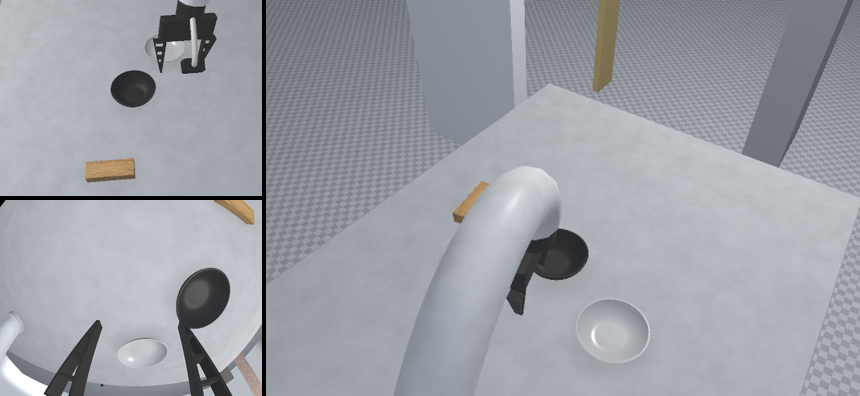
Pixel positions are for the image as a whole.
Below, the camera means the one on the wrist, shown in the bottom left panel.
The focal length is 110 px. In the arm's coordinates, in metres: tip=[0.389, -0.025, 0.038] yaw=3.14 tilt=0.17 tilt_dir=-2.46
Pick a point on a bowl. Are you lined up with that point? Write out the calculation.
Bowl: at (203, 298)
Where the gripper would land: (135, 295)
Offset right in the image: about 0.158 m
Offset up in the image: about -0.012 m
Image right, in the arm's axes = (cos(yaw), sin(yaw)) = (cos(3.14), sin(3.14)) = (-1.000, 0.002)
Image up, in the arm's axes = (-sin(yaw), cos(yaw)) = (-0.002, -1.000)
Move = offset right * image right + offset up * image up = 0.158 * (-1.000, 0.002) + (-0.012) * (-0.002, -1.000) = (-0.158, 0.012) m
Target = tip + move = (0.389, -0.025) + (-0.158, 0.012) = (0.231, -0.013) m
Length of the move = sqrt((-0.158)^2 + 0.012^2) = 0.158 m
Lined up (within 0.02 m)? 0.158 >= 0.02, so no
